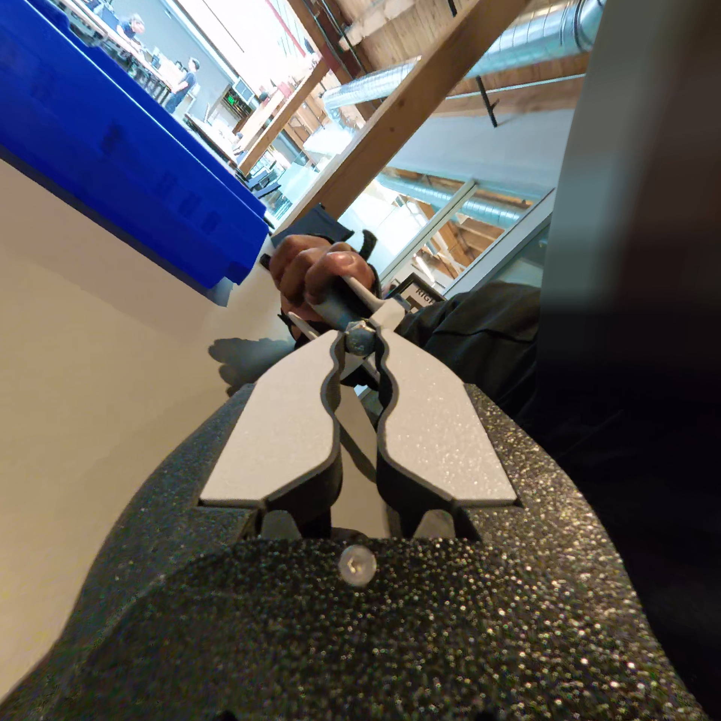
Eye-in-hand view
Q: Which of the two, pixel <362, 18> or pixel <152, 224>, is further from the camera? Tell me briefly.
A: Ranking pixel <362, 18> and pixel <152, 224> by depth, the farther comes out as pixel <362, 18>.
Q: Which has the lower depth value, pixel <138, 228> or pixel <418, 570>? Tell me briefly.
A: Of pixel <138, 228> and pixel <418, 570>, the one in front from the camera's view is pixel <418, 570>.
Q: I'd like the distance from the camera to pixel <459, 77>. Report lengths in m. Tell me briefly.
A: The camera is separated from pixel <459, 77> by 1.53 meters.
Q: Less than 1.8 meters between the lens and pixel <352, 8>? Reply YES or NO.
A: NO
